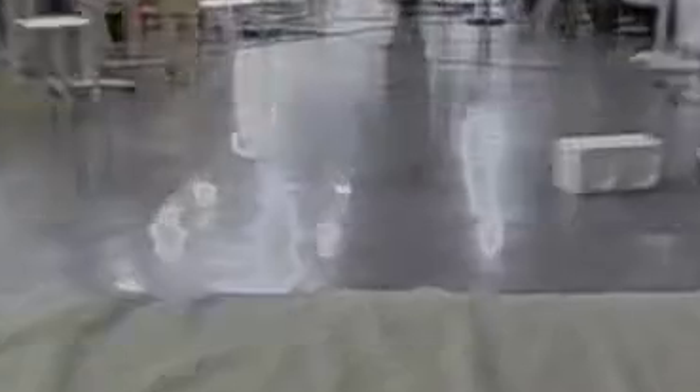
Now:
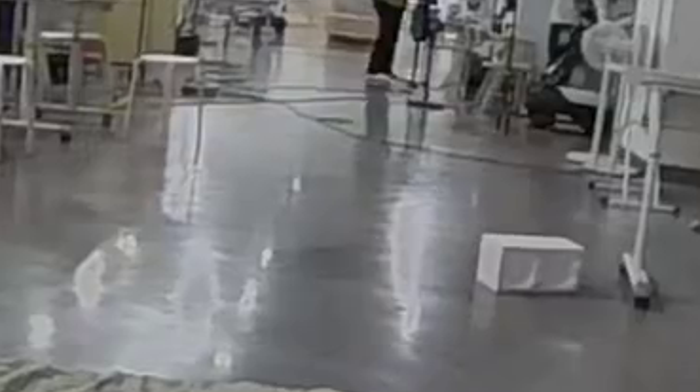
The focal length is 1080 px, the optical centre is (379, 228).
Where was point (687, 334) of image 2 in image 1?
out of view
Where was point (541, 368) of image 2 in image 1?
[632, 262]
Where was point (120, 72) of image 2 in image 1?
[178, 22]
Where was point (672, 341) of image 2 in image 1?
out of view
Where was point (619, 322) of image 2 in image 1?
out of view
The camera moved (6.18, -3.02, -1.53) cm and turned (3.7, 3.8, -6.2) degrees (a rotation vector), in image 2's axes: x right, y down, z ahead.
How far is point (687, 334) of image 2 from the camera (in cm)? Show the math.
In image 1: out of view, so can't triangulate
Estimated depth ~ 321.9 cm
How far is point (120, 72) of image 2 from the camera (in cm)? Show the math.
In image 1: (178, 22)
Lens distortion: small
With the camera's turn undone = (178, 22) rotated by (-3.7, -3.8, 6.2) degrees = (125, 67)
Disparity in x = 125 - 120 = 5 px, too small to triangulate
Estimated depth ~ 663.5 cm
